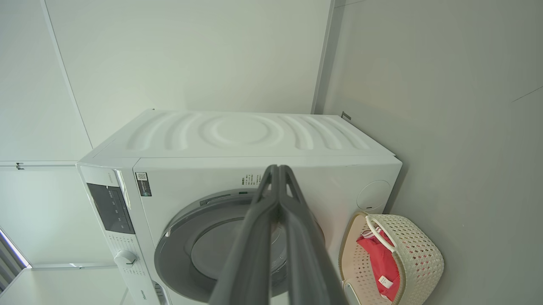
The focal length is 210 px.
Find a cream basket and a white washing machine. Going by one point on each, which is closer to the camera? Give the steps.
Cream basket: at (417, 256), depth ≈ 42.9 cm
White washing machine: at (172, 173), depth ≈ 48.5 cm
Depths: 42.9 < 48.5
Answer: cream basket
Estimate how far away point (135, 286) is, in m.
0.66
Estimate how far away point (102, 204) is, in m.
0.52
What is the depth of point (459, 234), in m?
0.45
